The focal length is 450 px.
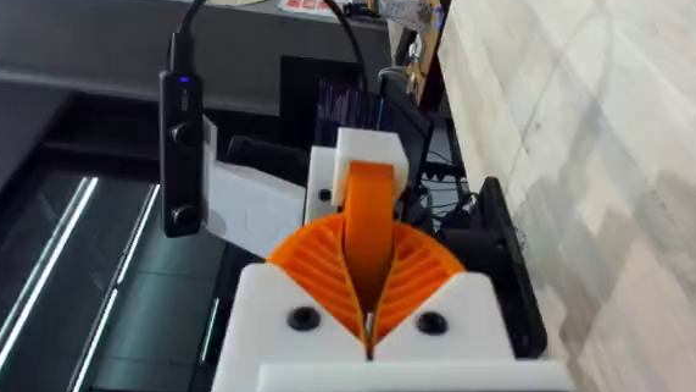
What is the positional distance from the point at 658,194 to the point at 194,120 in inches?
11.52

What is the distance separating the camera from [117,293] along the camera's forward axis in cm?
346.2

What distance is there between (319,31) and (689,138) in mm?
2948

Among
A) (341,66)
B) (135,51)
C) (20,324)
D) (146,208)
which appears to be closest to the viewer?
(341,66)

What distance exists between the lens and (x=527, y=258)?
15.52 inches

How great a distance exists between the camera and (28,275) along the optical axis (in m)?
2.869

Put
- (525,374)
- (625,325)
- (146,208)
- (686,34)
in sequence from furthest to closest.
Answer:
(146,208)
(625,325)
(686,34)
(525,374)

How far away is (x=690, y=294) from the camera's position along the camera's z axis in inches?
8.55

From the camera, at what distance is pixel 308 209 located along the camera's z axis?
28.4 centimetres

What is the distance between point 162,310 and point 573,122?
365.9cm

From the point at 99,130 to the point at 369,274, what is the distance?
11.656 feet

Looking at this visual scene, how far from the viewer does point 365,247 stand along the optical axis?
0.175 m

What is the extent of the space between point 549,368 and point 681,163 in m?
0.188

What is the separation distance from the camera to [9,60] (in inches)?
125.92

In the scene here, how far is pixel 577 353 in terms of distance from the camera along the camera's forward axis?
304 millimetres

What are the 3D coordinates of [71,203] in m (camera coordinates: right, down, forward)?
(-1.977, 0.052, 3.233)

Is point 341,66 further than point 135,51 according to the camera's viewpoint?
No

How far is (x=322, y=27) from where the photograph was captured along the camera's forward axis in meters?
2.937

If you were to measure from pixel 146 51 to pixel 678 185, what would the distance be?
3393 millimetres

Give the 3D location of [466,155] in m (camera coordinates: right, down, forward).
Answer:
(0.160, -0.055, 0.601)

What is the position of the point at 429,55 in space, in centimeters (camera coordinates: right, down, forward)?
(24.9, -42.7, 135.2)

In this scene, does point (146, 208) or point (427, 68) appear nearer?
point (427, 68)

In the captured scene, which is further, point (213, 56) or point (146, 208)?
point (146, 208)
